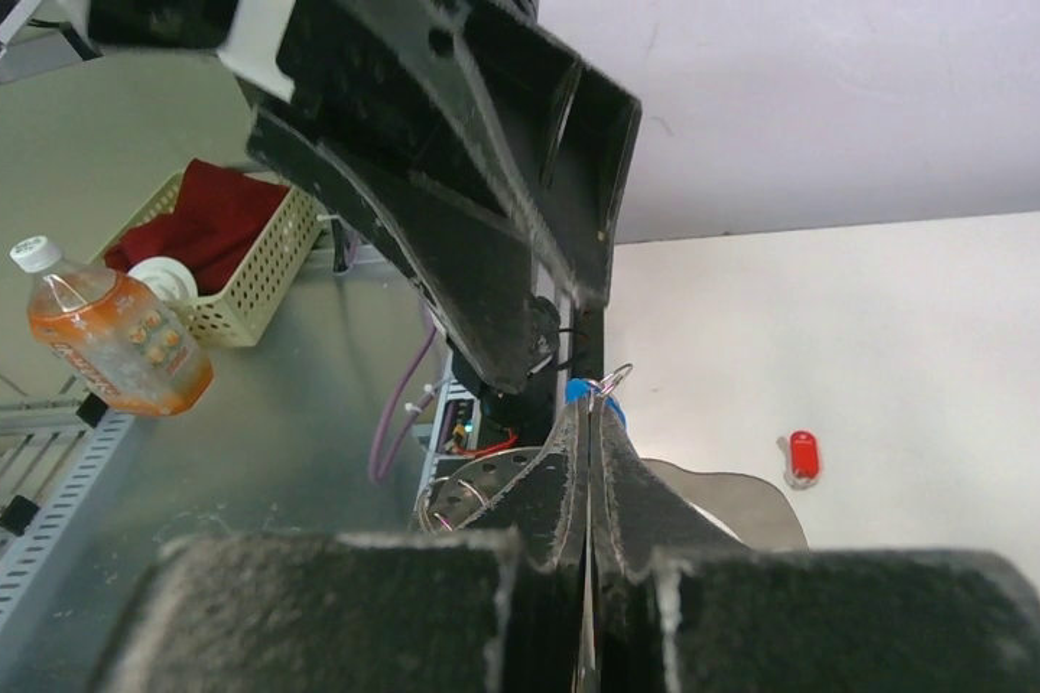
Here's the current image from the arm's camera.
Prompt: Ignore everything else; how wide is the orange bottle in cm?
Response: 9.4 cm.

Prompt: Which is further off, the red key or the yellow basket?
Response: The yellow basket.

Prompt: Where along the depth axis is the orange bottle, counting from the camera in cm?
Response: 54.8 cm.

